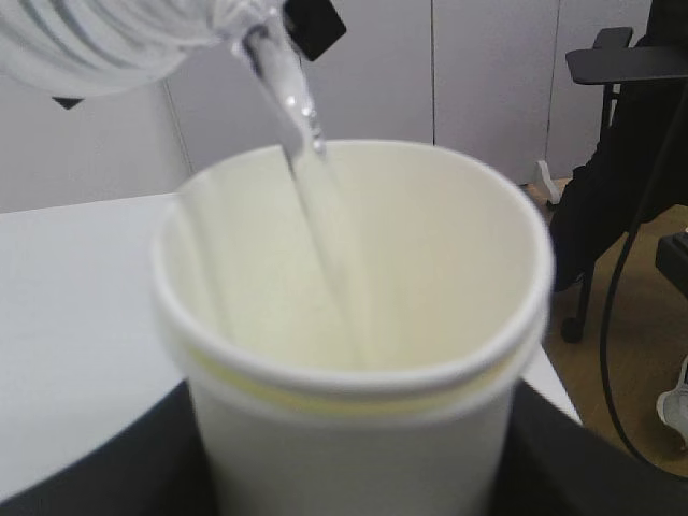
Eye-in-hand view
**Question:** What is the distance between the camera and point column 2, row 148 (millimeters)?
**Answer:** 745 mm

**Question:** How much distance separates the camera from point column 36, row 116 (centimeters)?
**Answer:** 83.0 cm

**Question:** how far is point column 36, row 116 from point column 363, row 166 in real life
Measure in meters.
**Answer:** 0.881 m

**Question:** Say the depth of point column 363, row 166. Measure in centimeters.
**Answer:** 11.4 cm

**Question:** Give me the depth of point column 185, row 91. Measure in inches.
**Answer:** 59.5 in

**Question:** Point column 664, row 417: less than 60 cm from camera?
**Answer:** Nope

